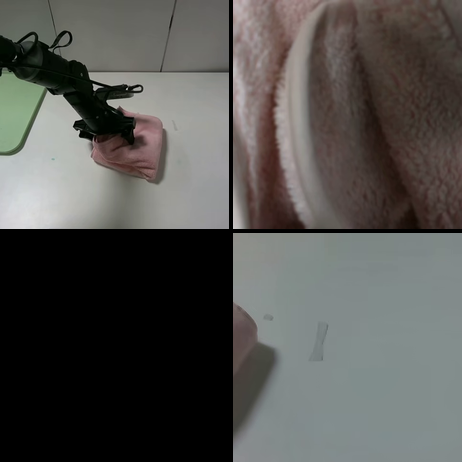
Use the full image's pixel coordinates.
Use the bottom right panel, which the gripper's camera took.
1. Out of pixel (x=353, y=265) and pixel (x=455, y=358), which is closer in?
pixel (x=455, y=358)
2. Is pixel (x=280, y=291) out past 100cm from the camera?
no
3. What depth does the camera see pixel (x=455, y=418) at?
43.7cm
4. Depth of pixel (x=247, y=309) from the viewer?
51.2cm
